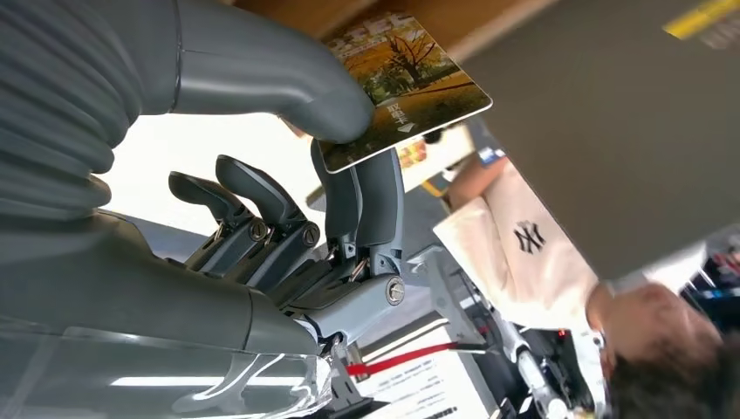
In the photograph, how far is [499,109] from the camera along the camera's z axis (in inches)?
13.73

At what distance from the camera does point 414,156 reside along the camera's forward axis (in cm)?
53.3

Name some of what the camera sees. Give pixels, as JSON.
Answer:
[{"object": "room key card", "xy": [410, 83]}]
